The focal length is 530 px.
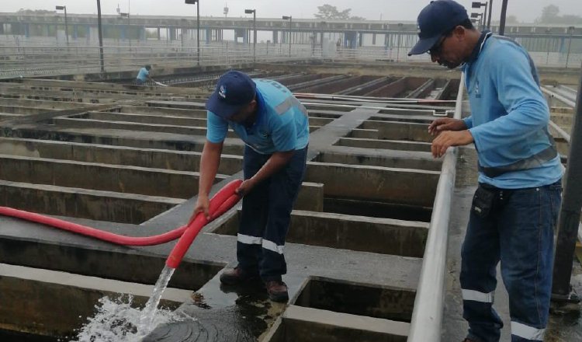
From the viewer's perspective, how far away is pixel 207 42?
247 feet

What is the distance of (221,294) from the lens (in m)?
4.09

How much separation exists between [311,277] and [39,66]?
2083cm

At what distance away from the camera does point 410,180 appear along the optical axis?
7.36 metres

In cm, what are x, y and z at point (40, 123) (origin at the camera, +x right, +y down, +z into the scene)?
(-477, -90, 1013)

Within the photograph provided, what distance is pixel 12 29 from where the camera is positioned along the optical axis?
71.4 metres

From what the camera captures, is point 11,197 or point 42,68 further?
point 42,68

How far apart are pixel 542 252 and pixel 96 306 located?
126 inches

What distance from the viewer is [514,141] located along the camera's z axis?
2662mm

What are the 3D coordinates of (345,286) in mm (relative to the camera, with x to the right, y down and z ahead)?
(448, 944, 4355)

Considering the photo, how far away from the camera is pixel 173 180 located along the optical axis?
7090mm

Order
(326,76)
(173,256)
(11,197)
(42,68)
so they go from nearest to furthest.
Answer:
(173,256) → (11,197) → (42,68) → (326,76)

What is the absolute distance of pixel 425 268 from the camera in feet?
6.98

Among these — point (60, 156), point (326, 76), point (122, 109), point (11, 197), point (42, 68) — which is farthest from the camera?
point (326, 76)

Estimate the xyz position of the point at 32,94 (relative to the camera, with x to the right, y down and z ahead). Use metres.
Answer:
(-7.16, -2.12, 14.74)

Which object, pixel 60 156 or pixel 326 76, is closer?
pixel 60 156

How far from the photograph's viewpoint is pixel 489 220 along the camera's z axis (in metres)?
3.18

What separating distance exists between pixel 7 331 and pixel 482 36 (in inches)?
172

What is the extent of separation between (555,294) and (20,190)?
5.96 metres

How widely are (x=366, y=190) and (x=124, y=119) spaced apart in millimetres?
5943

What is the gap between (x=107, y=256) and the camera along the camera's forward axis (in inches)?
192

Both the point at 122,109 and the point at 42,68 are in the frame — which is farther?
the point at 42,68

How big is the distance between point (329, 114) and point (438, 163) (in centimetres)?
498
